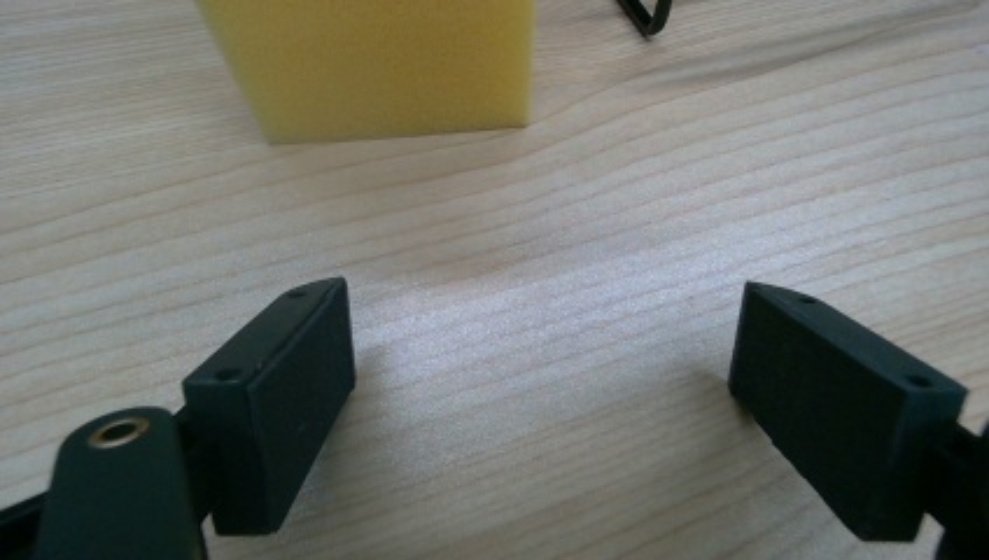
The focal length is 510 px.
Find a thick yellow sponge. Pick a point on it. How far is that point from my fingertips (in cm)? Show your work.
Where the fingertips would meet: at (537, 313), depth ≈ 11.4 cm
Thick yellow sponge: at (355, 68), depth ≈ 11.4 cm
Forward = object depth - fingertip depth = 11.4 - 11.4 = 0.0 cm
Right of the fingertips ≈ -4.1 cm
Down from the fingertips ≈ -5.5 cm
Distance = sqrt(forward^2 + right^2 + down^2) = sqrt(0.0^2 + (-4.1)^2 + (-5.5)^2) = 6.9 cm
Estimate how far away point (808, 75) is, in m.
0.148
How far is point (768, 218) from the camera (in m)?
0.123
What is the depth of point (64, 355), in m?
0.104
